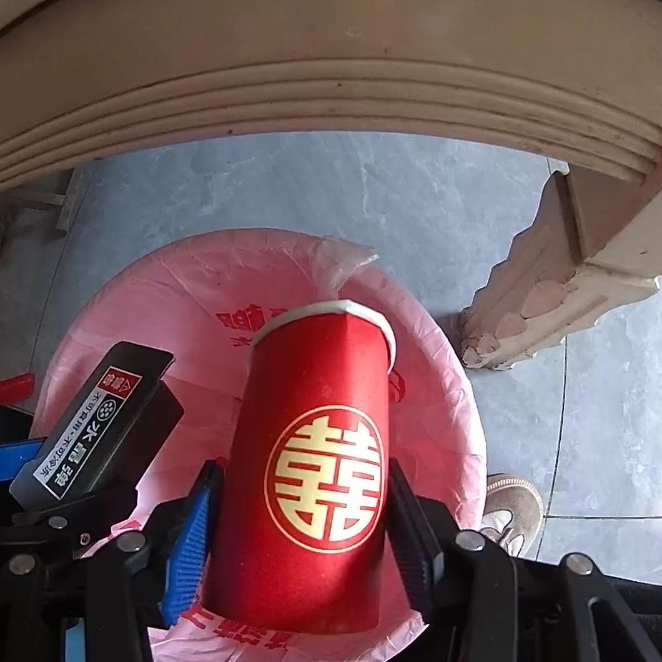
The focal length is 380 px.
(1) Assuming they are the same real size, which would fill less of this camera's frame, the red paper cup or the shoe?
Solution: the shoe
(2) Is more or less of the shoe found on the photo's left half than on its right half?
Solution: less
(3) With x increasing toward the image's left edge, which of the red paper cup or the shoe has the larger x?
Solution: the red paper cup
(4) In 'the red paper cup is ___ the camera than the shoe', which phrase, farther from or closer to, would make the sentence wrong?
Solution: farther from
